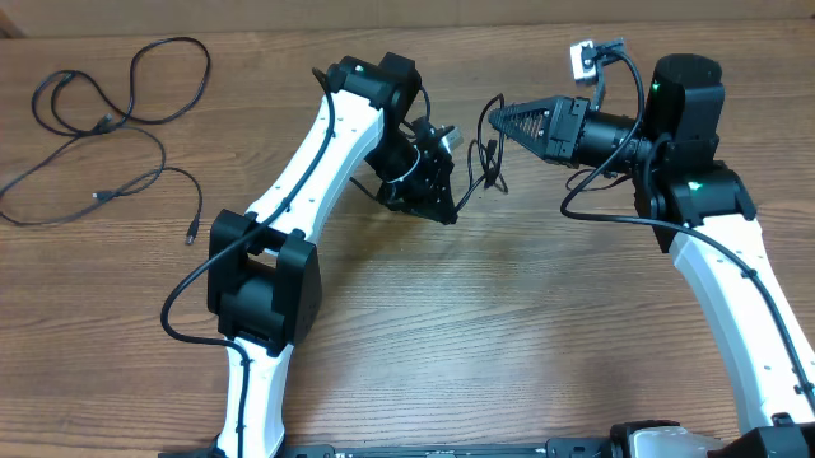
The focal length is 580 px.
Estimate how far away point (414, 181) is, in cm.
71.9
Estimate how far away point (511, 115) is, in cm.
64.6
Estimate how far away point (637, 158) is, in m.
0.582
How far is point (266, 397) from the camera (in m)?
0.607
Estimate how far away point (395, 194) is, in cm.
74.1
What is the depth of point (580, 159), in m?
0.614
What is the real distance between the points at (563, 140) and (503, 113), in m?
0.089
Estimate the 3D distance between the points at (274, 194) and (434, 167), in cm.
25.1
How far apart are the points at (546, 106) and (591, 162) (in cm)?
7.6
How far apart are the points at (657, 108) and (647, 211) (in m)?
0.098
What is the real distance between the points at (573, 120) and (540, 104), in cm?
4.0
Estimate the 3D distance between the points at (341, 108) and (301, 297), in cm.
19.7
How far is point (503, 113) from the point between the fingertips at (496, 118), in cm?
1.2
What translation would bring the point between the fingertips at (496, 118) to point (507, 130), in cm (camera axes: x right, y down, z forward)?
1.1, 1.5, -1.1
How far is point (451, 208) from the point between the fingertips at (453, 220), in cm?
2.3
